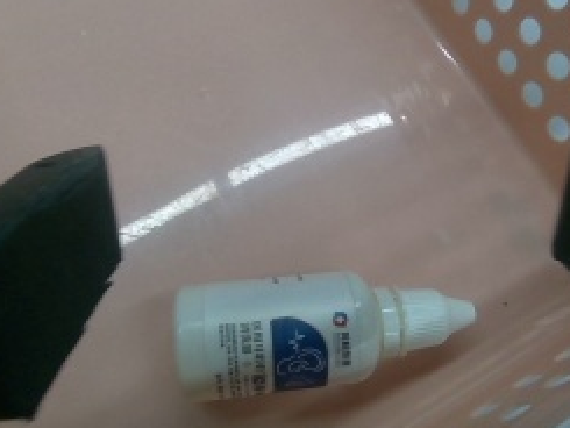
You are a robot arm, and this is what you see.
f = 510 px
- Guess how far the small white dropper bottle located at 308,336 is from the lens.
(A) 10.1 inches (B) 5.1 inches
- (B) 5.1 inches
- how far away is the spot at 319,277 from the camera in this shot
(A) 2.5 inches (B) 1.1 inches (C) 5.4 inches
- (C) 5.4 inches
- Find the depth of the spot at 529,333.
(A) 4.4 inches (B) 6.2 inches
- (B) 6.2 inches
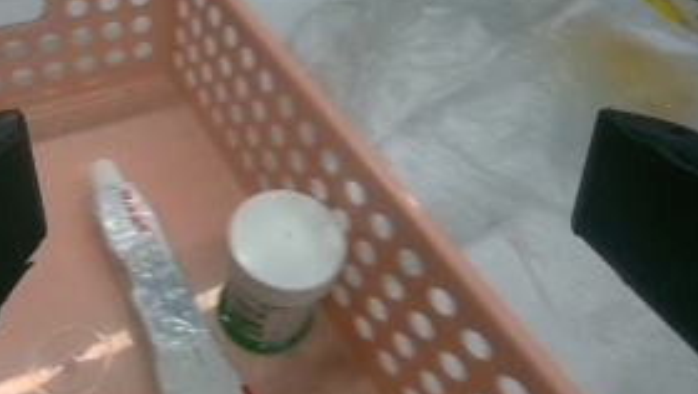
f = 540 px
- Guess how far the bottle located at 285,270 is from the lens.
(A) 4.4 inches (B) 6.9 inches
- (B) 6.9 inches
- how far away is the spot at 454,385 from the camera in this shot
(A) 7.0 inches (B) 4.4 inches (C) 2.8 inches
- (A) 7.0 inches
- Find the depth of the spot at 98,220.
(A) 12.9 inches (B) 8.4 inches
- (B) 8.4 inches
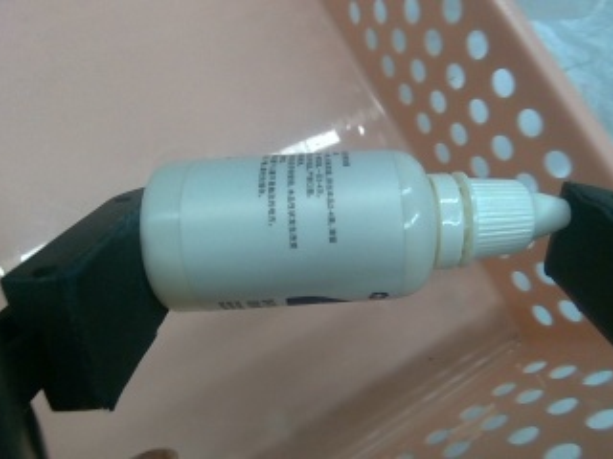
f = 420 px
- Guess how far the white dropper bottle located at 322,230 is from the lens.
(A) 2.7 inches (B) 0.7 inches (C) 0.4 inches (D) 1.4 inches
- (A) 2.7 inches
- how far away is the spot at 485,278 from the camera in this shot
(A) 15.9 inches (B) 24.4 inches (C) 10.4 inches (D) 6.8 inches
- (D) 6.8 inches
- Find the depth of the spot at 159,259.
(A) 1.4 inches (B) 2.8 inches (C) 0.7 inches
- (B) 2.8 inches
